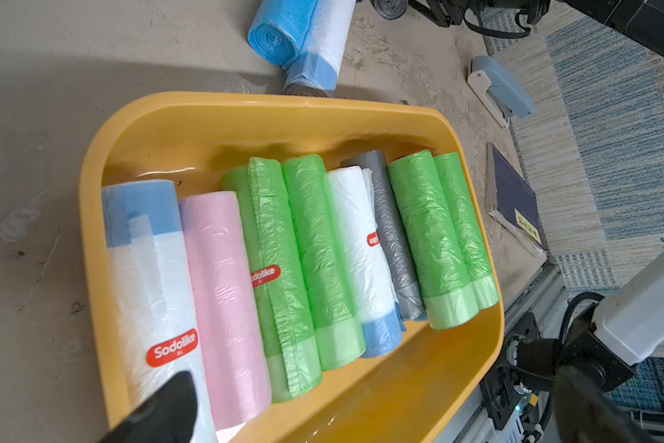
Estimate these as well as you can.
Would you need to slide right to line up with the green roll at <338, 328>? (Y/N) N.
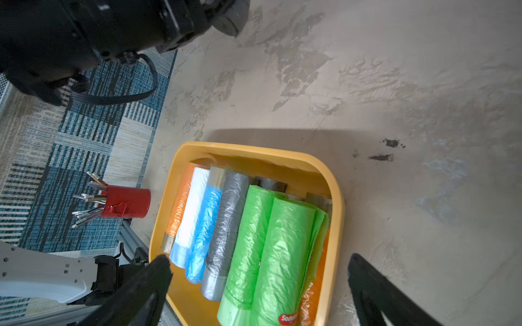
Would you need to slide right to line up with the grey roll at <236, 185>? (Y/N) N.
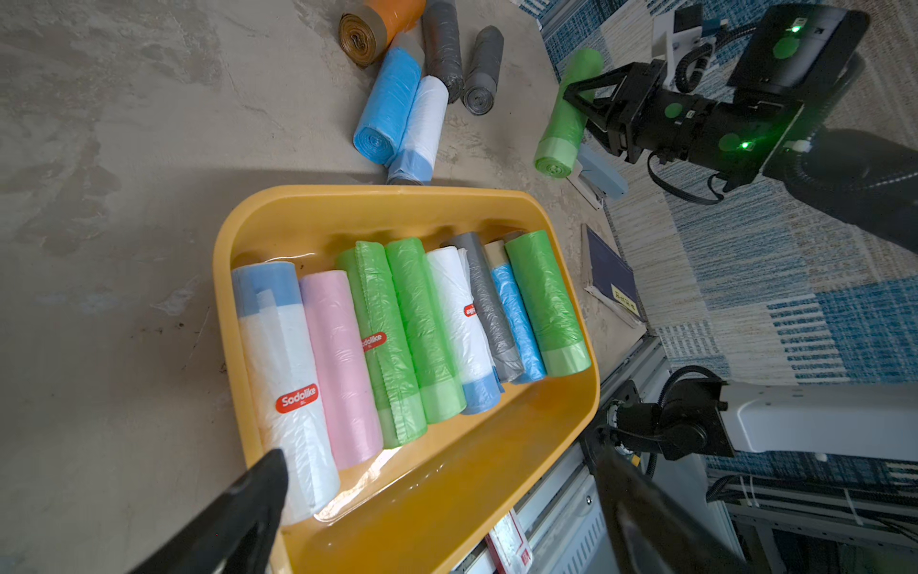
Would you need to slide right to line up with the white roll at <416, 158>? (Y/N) N.
